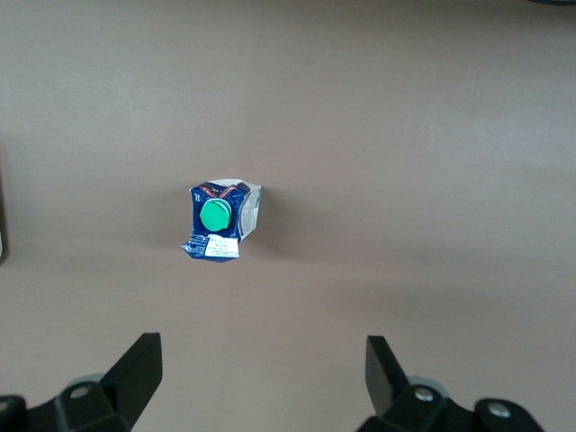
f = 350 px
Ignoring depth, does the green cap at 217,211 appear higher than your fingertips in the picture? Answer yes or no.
yes
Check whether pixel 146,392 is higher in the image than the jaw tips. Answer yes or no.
no
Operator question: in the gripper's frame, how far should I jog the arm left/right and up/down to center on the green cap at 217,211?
6.2cm left, 4.3cm up
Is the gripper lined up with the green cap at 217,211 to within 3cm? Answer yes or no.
no
